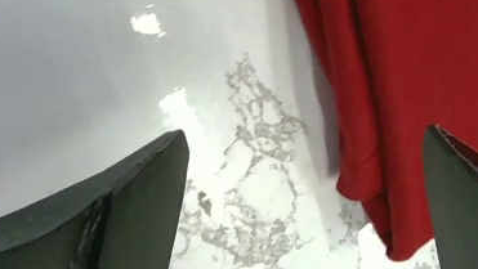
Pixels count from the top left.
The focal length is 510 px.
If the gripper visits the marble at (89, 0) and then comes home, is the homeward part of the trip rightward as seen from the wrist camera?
yes
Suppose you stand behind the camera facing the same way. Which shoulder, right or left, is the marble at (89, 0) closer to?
left
